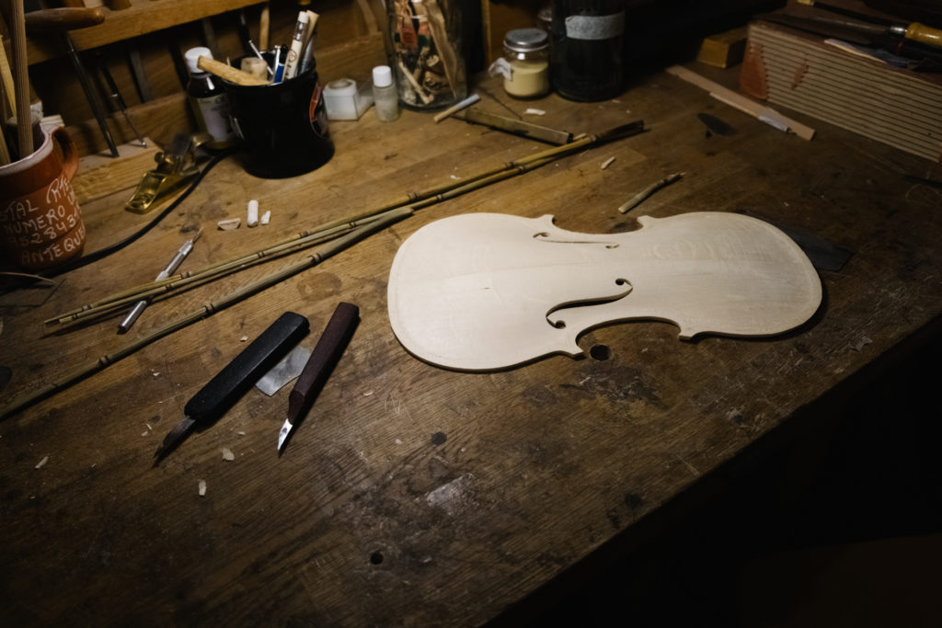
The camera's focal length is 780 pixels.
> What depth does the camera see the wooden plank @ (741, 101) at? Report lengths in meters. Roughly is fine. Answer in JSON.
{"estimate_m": 0.85}
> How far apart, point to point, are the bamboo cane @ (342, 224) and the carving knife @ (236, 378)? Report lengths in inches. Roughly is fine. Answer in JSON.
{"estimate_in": 8}
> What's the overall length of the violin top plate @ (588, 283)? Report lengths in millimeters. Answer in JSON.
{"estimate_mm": 339}
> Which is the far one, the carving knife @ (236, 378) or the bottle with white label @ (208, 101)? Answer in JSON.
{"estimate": "bottle with white label"}
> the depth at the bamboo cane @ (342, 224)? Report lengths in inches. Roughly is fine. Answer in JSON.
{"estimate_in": 28}
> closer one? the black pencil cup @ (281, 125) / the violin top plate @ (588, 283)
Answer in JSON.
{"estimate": "violin top plate"}
